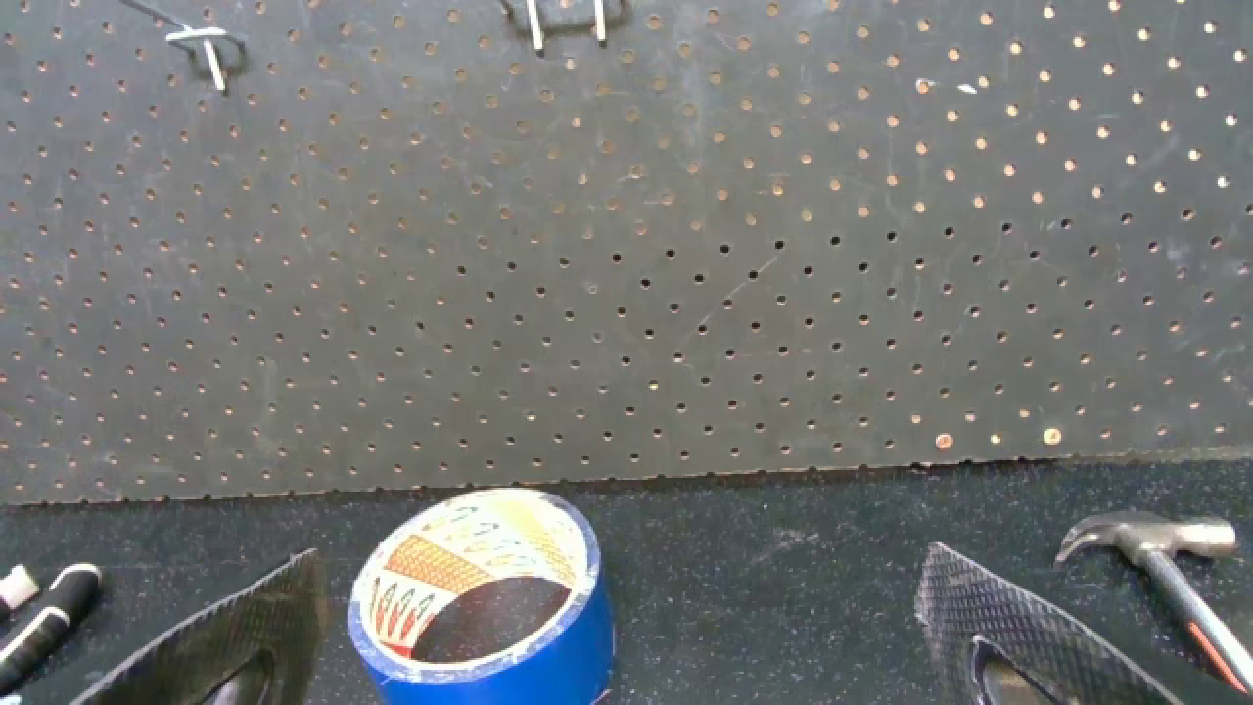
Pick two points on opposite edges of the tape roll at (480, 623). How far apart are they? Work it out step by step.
Actual size ≈ 9.1 cm
Opposite edges: (351, 596), (605, 596)
Size in the image = 605 − 351 = 254 px
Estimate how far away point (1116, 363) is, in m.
0.300
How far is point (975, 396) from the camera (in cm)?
30.9
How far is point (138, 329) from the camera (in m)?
0.343
